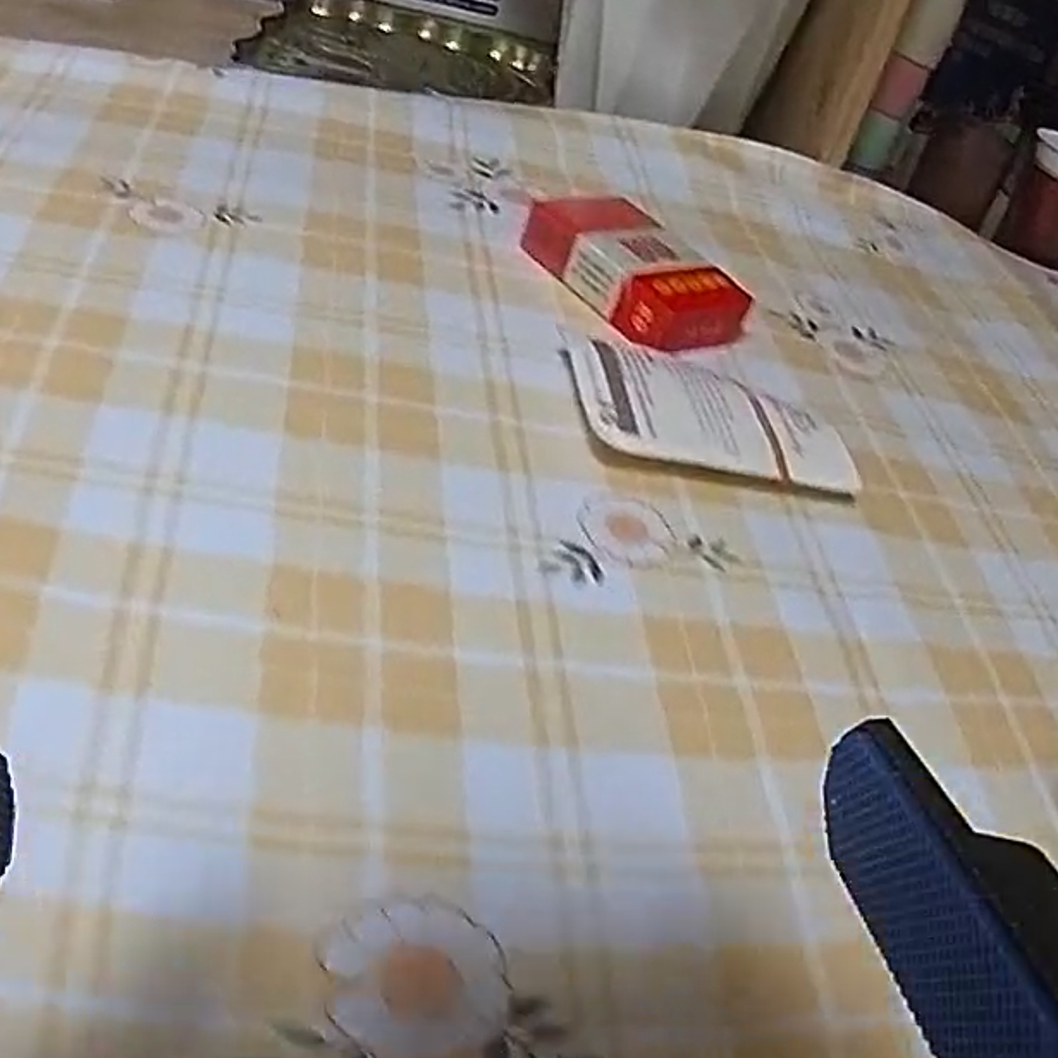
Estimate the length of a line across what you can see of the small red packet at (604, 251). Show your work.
True size ≈ 9.8 cm
Edges: (540, 201), (724, 343)
Size in pixels = √((724 - 540)² + (343 - 201)²) = 232 px
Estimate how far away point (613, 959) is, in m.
0.21
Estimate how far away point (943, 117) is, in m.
0.71
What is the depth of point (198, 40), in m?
0.66
